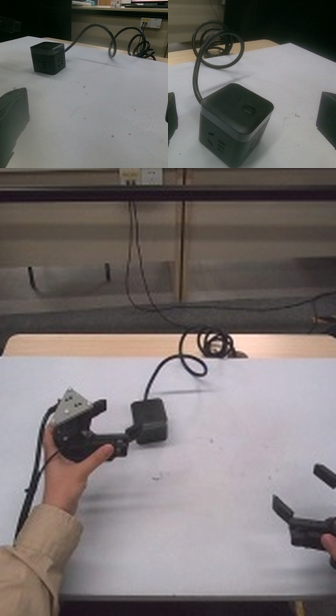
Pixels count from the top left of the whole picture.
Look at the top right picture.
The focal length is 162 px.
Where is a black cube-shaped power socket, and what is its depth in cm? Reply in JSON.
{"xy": [235, 121], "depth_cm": 14.3}
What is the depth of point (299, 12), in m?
0.813
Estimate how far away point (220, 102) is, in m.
0.161
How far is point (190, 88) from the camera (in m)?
0.263
